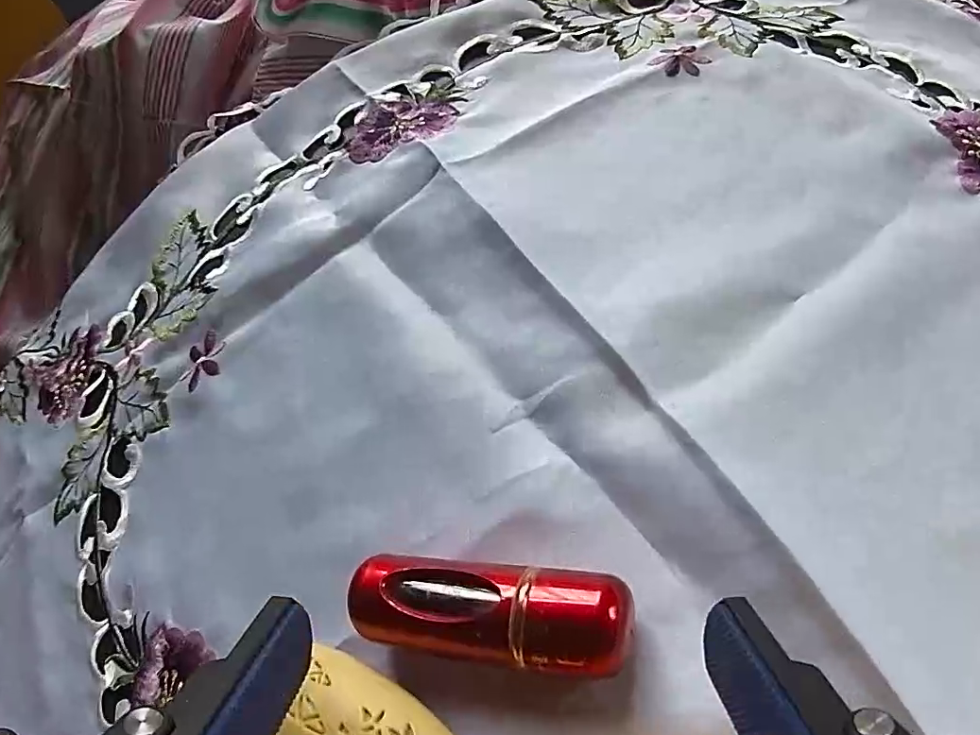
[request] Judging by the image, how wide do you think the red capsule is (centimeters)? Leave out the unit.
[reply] 2.4
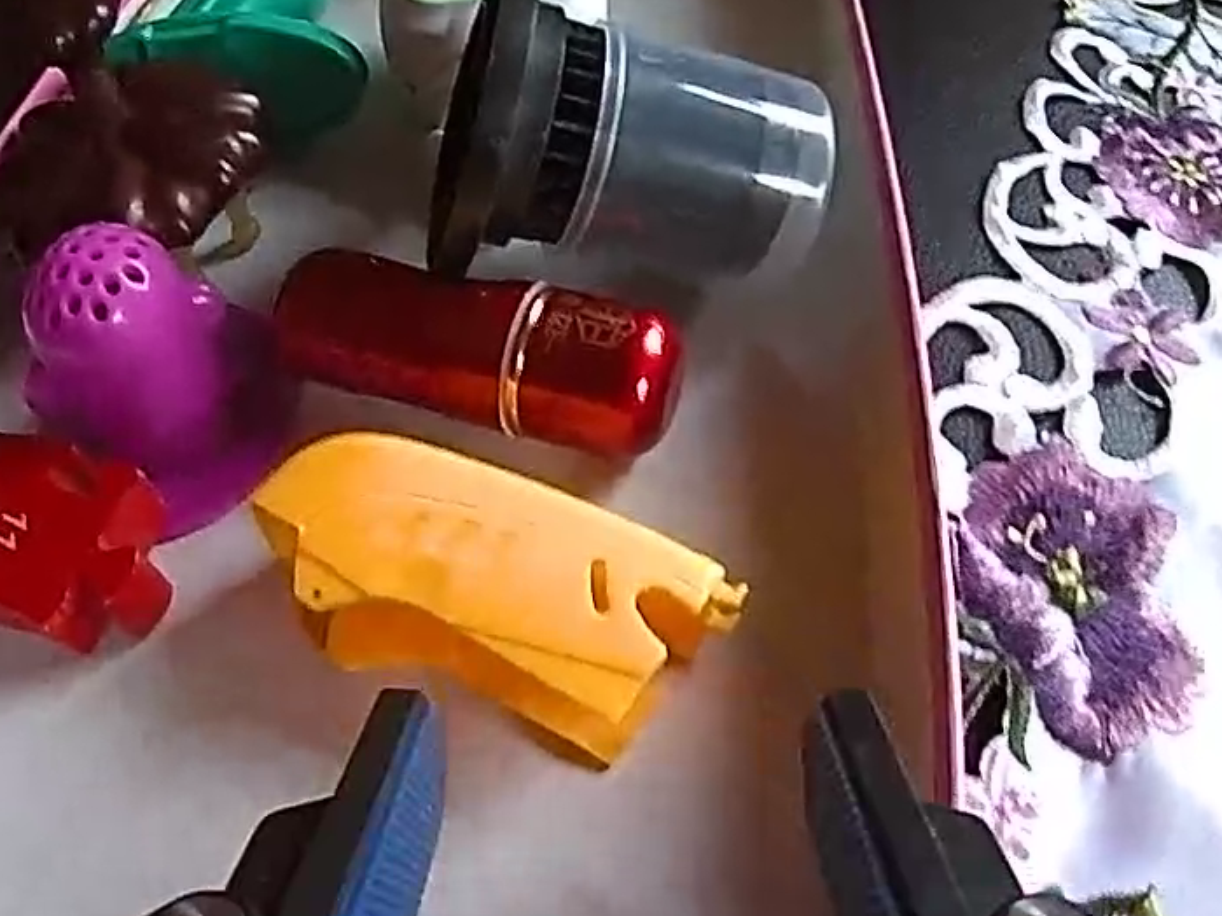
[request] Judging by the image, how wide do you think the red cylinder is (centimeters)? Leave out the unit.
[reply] 2.4
